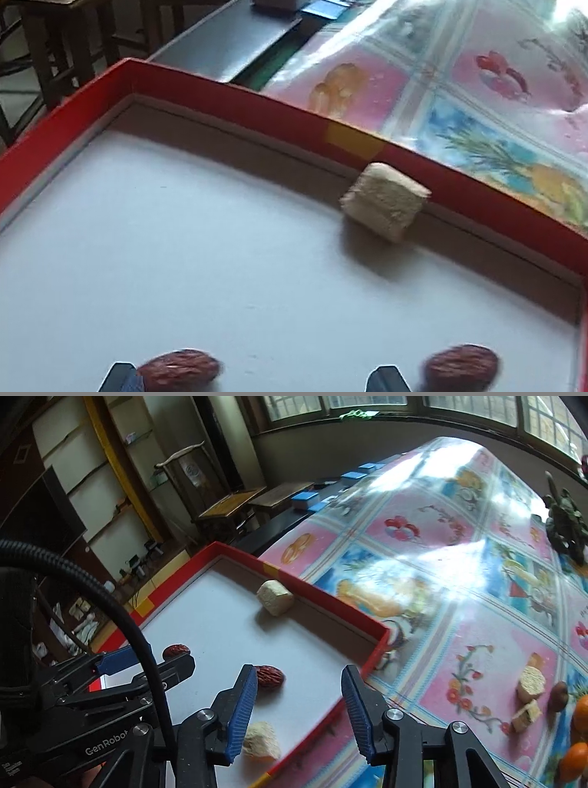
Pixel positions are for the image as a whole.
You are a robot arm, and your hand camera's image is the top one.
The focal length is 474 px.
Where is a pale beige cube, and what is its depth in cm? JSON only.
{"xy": [386, 202], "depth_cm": 18.1}
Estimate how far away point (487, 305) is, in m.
0.181
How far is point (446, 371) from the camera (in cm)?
14.8
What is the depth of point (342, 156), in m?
0.210
